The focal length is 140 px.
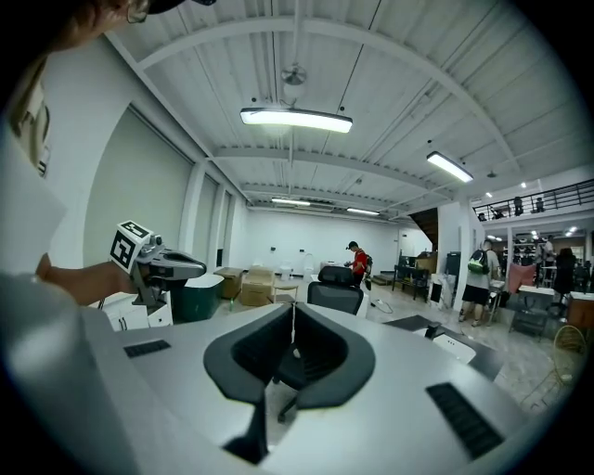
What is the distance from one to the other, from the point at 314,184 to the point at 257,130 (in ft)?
7.15

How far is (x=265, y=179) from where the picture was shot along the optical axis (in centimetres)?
368.2

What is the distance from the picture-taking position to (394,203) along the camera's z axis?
4063 millimetres

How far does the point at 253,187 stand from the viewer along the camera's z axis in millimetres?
4012

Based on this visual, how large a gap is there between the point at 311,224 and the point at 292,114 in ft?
12.90

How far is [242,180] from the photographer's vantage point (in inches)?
148.17

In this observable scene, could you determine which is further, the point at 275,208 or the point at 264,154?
the point at 275,208

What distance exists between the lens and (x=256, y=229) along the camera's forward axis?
4935mm

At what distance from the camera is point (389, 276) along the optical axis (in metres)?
4.87

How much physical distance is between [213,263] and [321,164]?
324.0 centimetres

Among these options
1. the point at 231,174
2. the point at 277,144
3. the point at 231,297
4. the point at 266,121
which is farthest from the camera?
the point at 231,174

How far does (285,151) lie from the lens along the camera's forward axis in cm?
229.8

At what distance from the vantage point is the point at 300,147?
222.4 cm

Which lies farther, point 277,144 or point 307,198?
point 307,198

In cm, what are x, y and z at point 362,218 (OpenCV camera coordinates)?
(238.0, -62.2, 480.2)

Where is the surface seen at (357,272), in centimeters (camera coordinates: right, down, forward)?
(142.3, 85.7, 307.2)

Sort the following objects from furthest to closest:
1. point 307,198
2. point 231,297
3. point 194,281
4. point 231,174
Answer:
point 307,198, point 231,174, point 231,297, point 194,281

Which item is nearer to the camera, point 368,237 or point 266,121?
point 266,121

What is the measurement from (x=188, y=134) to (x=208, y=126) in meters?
0.40

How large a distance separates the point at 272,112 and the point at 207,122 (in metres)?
1.22

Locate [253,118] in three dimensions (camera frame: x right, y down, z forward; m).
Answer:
(-0.467, -1.280, 1.233)

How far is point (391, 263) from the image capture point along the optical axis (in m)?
5.00

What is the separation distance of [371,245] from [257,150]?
193.13 inches
